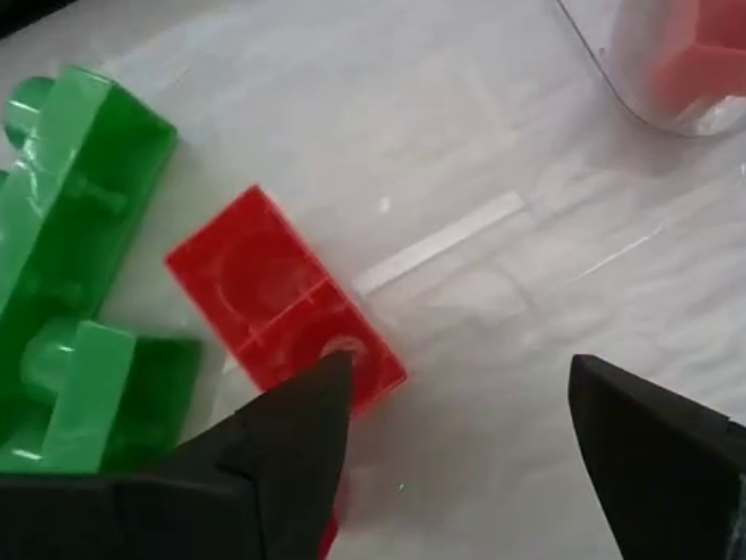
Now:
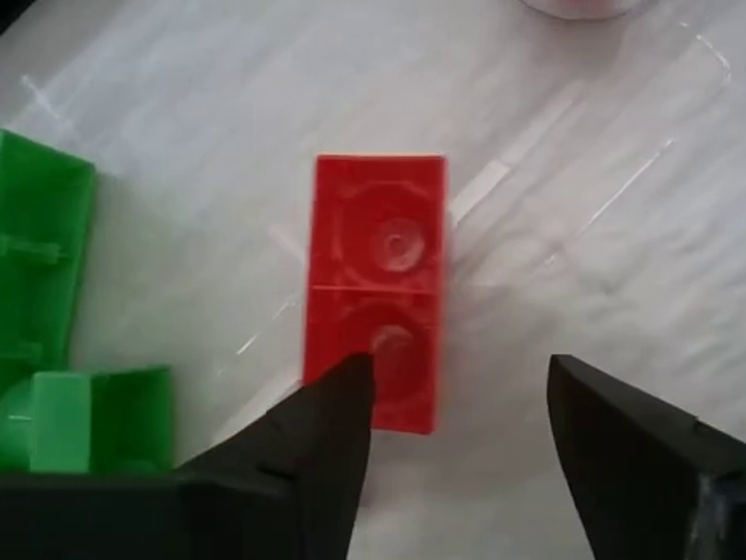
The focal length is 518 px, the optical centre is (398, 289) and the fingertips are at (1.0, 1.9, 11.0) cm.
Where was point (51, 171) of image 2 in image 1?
[138, 127]
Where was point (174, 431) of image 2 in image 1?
[188, 407]
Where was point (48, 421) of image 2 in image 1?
[83, 372]
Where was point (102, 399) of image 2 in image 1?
[138, 361]
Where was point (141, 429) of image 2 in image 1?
[163, 399]
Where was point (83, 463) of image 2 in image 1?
[109, 420]
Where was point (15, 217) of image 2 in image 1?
[94, 162]
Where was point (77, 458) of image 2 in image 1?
[104, 413]
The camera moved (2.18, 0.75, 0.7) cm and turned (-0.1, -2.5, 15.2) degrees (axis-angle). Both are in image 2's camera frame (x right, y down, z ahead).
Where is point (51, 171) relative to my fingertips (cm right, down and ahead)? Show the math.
Same point in image 1: (138, 127)
Lens distortion: small
Without the rotation = (138, 127) rotated by (0.1, 2.5, -15.2) degrees = (133, 199)
Parallax in x = 133 - 51 = 82 px
Pixels from centre = 133 - 398 = -265 px
Depth = (focal length * move right - pixels from centre * move ahead) / parallax = (518 * 2.18 - (-265) * 0.7) / 82 = (1129.24 - (-185.5)) / 82 = 1314.74 / 82 = 16.0 cm
Right of the camera = (x - centre x) * depth / focal length = (51 - 398) * 16.0 / 518 = -10.7 cm
Down from the camera = (y - centre y) * depth / focal length = (171 - 289) * 16.0 / 518 = -3.6 cm
From the fingertips = (right, down, depth) - fingertips = (-10.7, -3.6, 16.0) - (1.0, 1.9, 11.0) = (-11.7, -5.5, 5.0) cm
Between the fingers? no
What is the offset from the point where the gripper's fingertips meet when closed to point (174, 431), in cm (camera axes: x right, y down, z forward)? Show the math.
Same point in image 1: (188, 407)
Lens distortion: small
Without the rotation = (188, 407) rotated by (0.1, 2.5, -15.2) degrees = (251, 451)
Parallax in x = 251 - 174 = 77 px
Pixels from centre = 251 - 398 = -147 px
Depth = (focal length * move right - pixels from centre * move ahead) / parallax = (518 * 2.18 - (-147) * 0.7) / 77 = (1129.24 - (-102.9)) / 77 = 1232.14 / 77 = 16.0 cm
Right of the camera = (x - centre x) * depth / focal length = (174 - 398) * 16.0 / 518 = -6.9 cm
Down from the camera = (y - centre y) * depth / focal length = (431 - 289) * 16.0 / 518 = 4.4 cm
From the fingertips = (right, down, depth) - fingertips = (-6.9, 4.4, 16.0) - (1.0, 1.9, 11.0) = (-7.9, 2.5, 5.0) cm
Between the fingers? no
